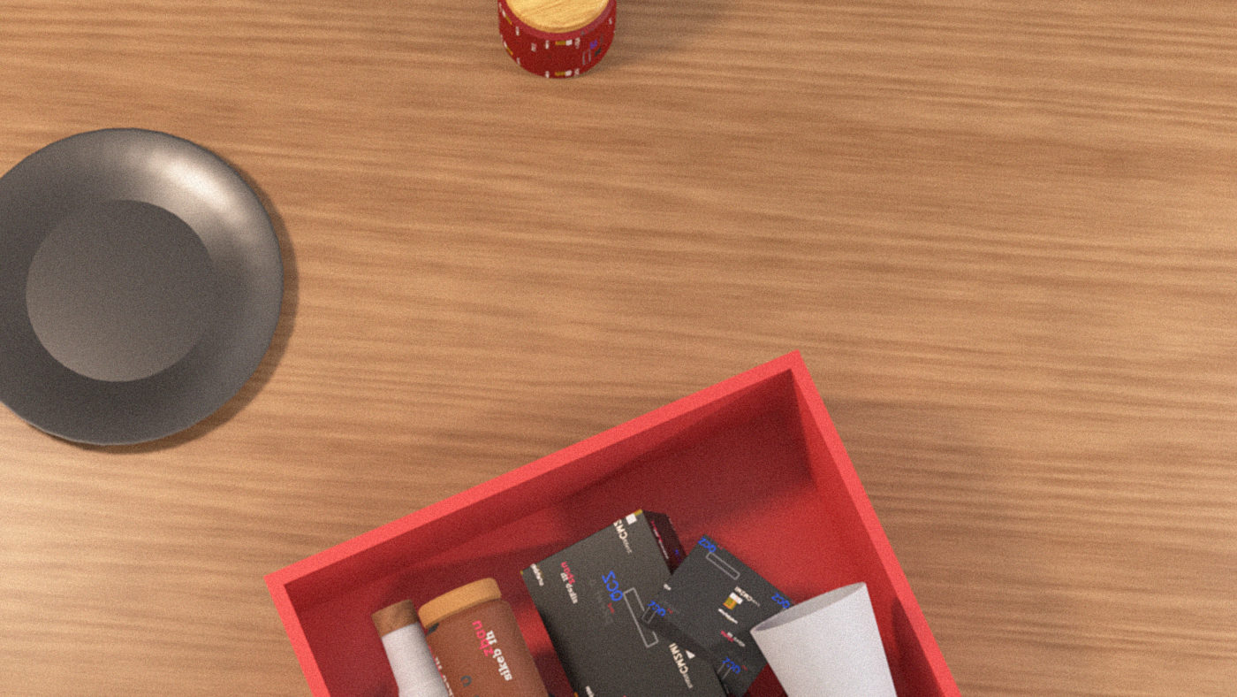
depth of the box seen at (717, 612)
Answer in metres. A rough figure will do. -> 2.1 m.
How much distance lies between the plate seen at (131, 286) and the jar seen at (480, 644), point to point, in metres? A rough figure will do. -> 0.4 m.
From where this photo was taken, how far away is the spot at pixel (747, 475), in metres? A rough figure will do. -> 2.2 m.
